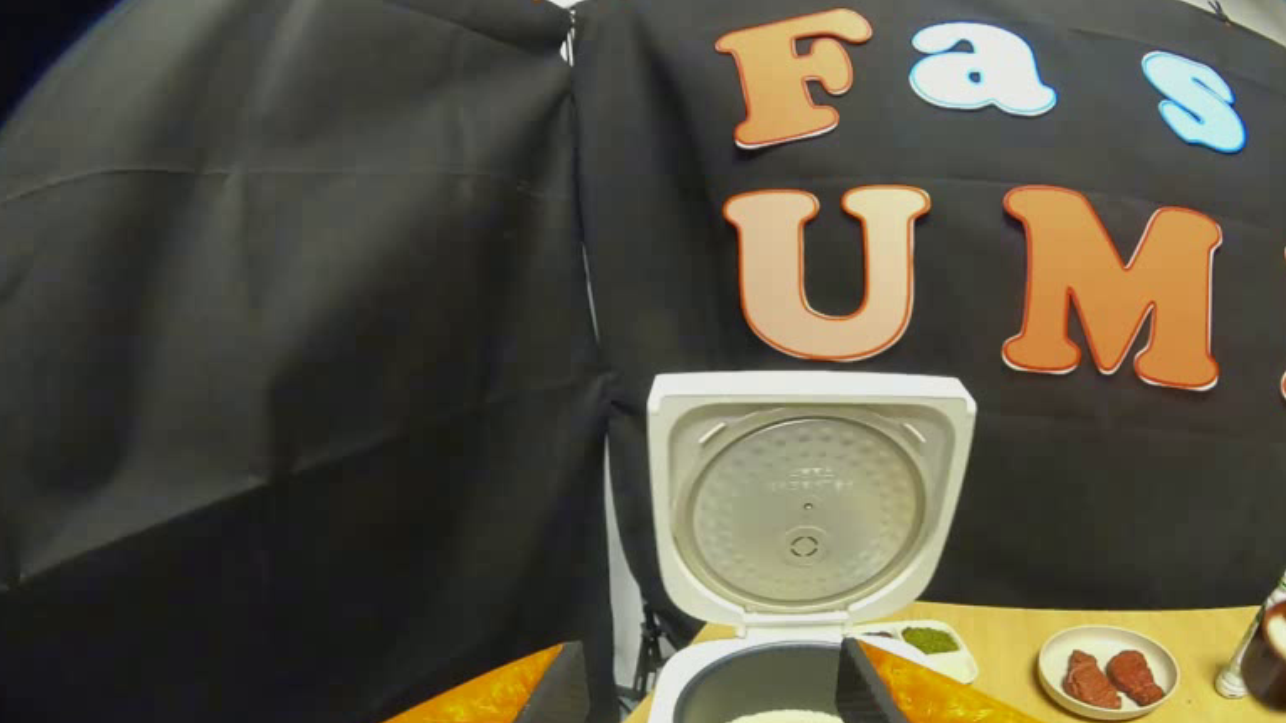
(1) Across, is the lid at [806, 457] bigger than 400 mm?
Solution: No
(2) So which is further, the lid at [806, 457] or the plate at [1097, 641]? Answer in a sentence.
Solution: My answer is the plate.
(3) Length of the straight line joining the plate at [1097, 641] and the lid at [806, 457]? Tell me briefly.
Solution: Looks like 555 mm.
